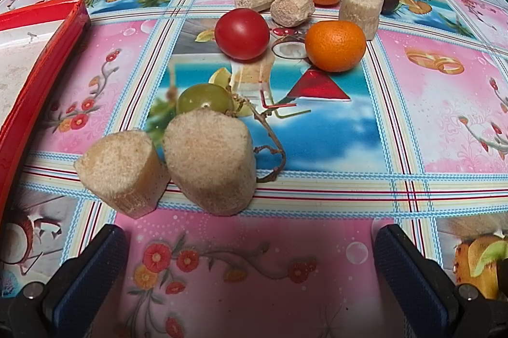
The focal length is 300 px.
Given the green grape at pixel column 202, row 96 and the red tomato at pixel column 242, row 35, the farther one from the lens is the red tomato.
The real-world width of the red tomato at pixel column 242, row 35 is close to 3 centimeters.
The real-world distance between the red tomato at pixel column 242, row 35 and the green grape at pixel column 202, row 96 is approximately 5 centimeters.
